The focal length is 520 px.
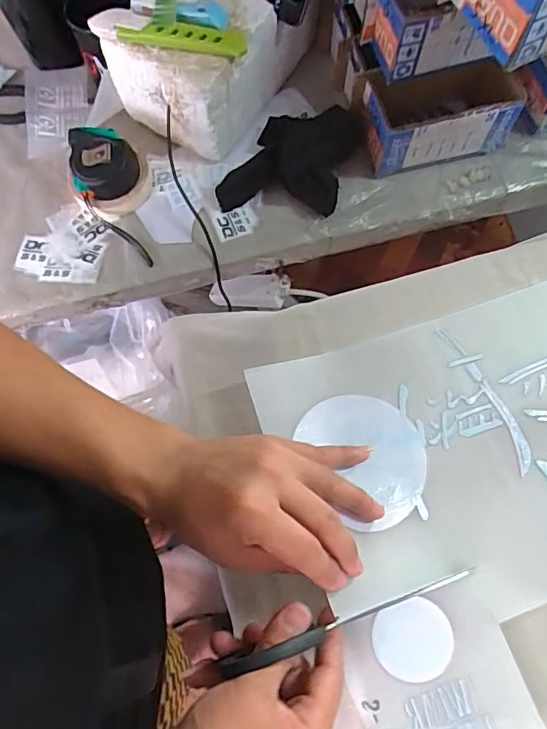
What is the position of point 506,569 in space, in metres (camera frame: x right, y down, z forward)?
(0.159, 0.140, 0.354)

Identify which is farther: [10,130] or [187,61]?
[10,130]

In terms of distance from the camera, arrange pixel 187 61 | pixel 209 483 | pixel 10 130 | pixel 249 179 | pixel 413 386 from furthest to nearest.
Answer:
pixel 10 130
pixel 249 179
pixel 187 61
pixel 413 386
pixel 209 483

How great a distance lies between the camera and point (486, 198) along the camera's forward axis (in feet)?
1.99

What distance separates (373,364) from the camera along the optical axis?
1.330 feet

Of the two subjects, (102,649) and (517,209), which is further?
(517,209)

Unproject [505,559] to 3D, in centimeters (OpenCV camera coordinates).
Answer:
(15.9, 13.4, 35.7)

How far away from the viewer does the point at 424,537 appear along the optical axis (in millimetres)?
361

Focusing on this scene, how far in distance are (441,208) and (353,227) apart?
0.348 ft

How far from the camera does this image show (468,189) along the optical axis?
23.73 inches

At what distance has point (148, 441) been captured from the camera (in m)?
0.33

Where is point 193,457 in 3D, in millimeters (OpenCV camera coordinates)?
(-50, 58, 321)

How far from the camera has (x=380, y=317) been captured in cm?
41.6

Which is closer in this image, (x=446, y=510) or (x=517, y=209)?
(x=446, y=510)

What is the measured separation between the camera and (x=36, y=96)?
0.65 metres

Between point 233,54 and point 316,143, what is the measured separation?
0.407 feet

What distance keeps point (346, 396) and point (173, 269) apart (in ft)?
0.92

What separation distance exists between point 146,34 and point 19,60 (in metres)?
0.27

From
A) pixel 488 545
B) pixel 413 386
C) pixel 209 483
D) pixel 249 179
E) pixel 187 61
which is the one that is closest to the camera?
pixel 209 483

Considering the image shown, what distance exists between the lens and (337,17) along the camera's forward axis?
1.998 ft

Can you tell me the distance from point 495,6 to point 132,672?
24.08 inches

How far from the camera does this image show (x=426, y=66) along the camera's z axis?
0.54 m

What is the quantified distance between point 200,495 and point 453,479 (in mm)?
190
